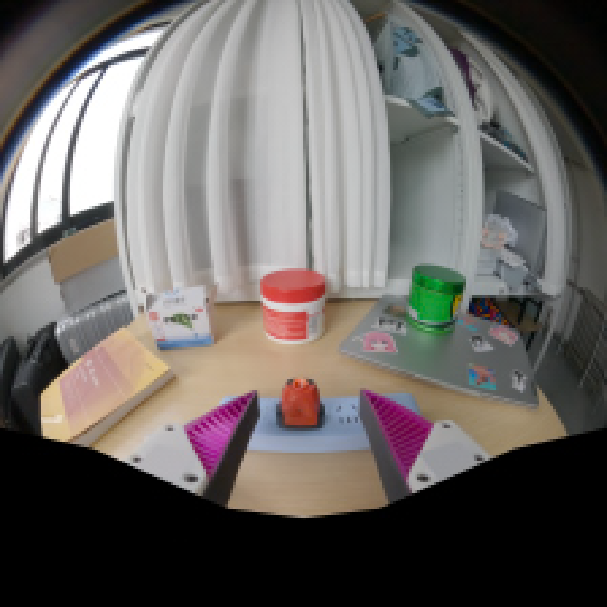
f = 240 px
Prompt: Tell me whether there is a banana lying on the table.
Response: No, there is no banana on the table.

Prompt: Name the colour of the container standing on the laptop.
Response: The container on the laptop is green.

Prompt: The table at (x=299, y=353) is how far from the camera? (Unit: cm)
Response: 33

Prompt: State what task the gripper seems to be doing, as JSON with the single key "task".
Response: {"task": "reaching for the small orange object on the power strip"}

